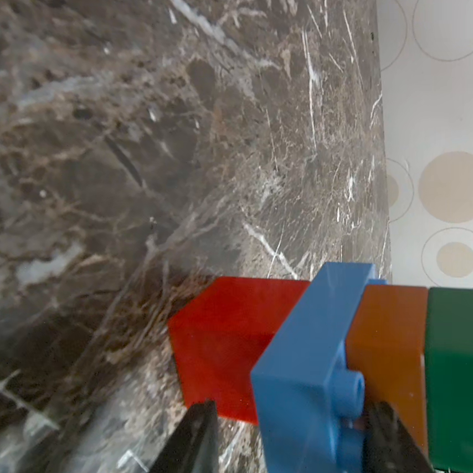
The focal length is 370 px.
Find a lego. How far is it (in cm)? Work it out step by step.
Position in the image: (309, 392)
Opposite edges: (250, 375), (364, 383)
Size in the image = √((364 - 250)² + (383 - 375)²) = 114 px
Actual size ≈ 2.6 cm
Depth = focal length · actual size / size in the image = 370 · 2.6 / 114 = 8.4 cm
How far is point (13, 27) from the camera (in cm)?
7.8
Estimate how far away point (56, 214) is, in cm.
8.6
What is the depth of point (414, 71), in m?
0.55
